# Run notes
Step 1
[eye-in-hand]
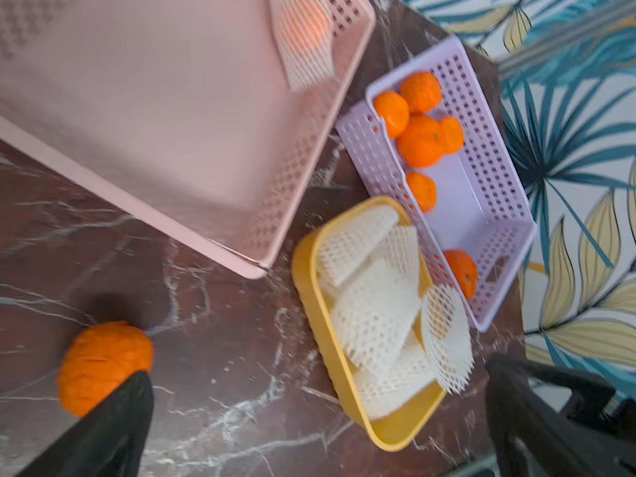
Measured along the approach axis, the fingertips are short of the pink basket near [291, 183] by 24 cm.
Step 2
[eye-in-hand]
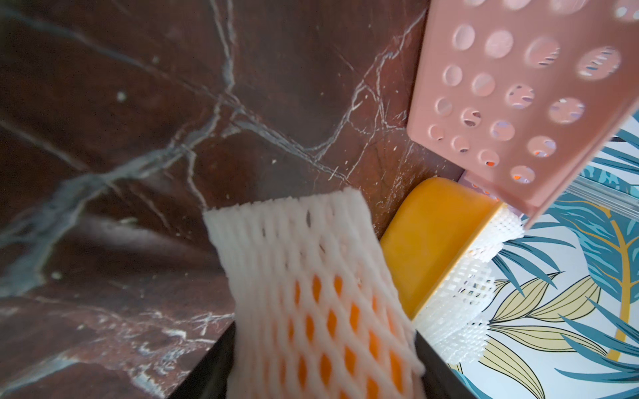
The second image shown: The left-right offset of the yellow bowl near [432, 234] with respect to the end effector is 10 cm right.
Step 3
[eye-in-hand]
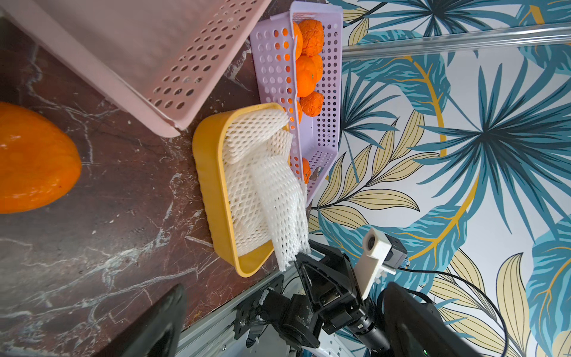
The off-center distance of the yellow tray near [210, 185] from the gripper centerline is 10 cm left.
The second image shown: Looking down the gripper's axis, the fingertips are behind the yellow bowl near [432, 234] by 9 cm.
